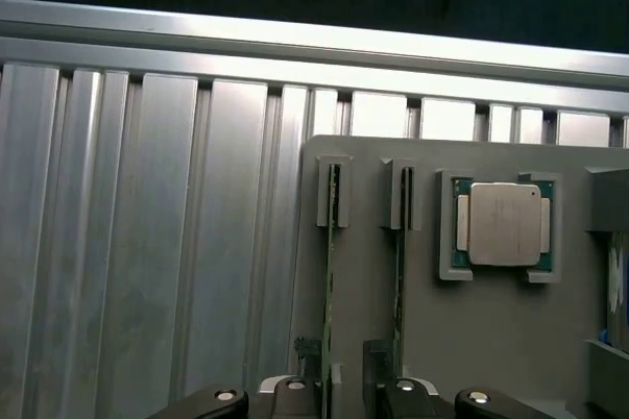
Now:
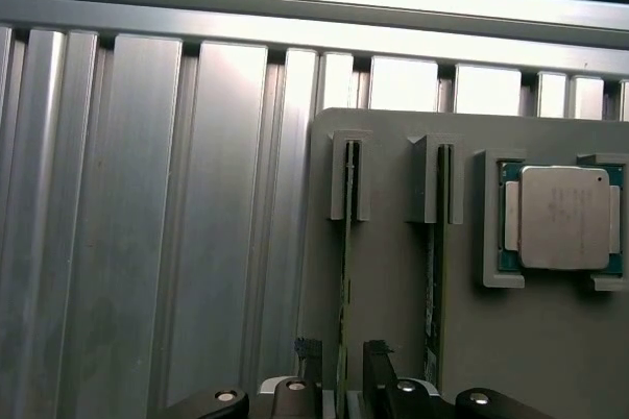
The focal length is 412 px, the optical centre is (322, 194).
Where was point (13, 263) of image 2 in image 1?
[61, 259]
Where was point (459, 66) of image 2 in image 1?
[424, 99]
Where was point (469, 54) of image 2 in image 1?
[433, 90]
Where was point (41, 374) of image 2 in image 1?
[84, 349]
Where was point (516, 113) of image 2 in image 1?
[471, 136]
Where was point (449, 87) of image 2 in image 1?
[417, 114]
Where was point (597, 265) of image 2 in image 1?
[530, 262]
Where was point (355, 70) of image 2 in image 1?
[339, 101]
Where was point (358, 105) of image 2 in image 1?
[342, 130]
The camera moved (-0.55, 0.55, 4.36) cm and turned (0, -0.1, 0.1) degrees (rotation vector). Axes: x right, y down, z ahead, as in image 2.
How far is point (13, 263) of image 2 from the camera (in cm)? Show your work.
Same point in image 1: (61, 259)
Lens distortion: small
With the camera's turn undone = (61, 259) rotated by (0, 0.1, -0.1) degrees = (62, 259)
Parallax in x = 62 - 13 = 49 px
Pixels from centre = 62 - 322 = -260 px
Depth = (focal length × move right - pixels from centre × move ahead) / parallax = (412 × (-0.55) - (-260) × 4.36) / 49 = (-226.6 - (-1133.6)) / 49 = 907 / 49 = 18.5 cm
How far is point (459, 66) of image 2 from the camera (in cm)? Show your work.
Same point in image 1: (424, 99)
Lens distortion: small
With the camera's turn undone = (424, 99) rotated by (0, 0.1, -0.1) degrees = (425, 99)
Parallax in x = 425 - 459 = -34 px
Pixels from centre = 425 - 322 = 103 px
Depth = (focal length × move right - pixels from centre × move ahead) / parallax = (412 × (-0.55) - 103 × 4.36) / (-34) = (-226.6 - 449.08) / (-34) = -675.68 / (-34) = 19.9 cm
